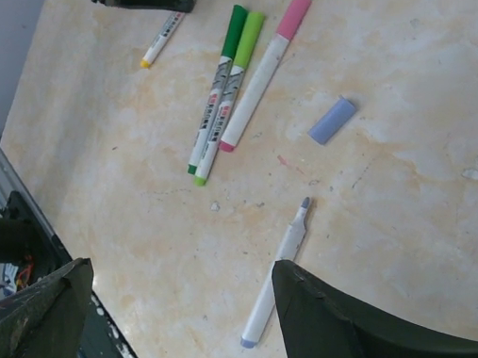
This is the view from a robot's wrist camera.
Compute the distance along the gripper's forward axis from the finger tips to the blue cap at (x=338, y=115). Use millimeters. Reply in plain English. The remaining forward travel before the fingers are even with the blue cap at (x=338, y=115) is 116 mm.
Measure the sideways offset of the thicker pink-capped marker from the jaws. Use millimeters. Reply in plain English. The horizontal offset in the image from the tool tip to the thicker pink-capped marker is 80 mm to the right.
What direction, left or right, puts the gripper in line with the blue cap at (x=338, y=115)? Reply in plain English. The blue cap at (x=338, y=115) lies to the gripper's right.
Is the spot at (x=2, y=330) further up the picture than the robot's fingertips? No.
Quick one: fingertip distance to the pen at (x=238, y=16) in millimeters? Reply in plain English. Measured from the fingertips, the pen at (x=238, y=16) is 234 mm away.
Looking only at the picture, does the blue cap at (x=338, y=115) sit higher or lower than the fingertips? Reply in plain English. In the picture, the blue cap at (x=338, y=115) appears higher than the fingertips.
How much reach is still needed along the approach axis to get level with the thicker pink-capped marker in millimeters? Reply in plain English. In the pointing direction, the distance still to close between the jaws and the thicker pink-capped marker is 199 mm.
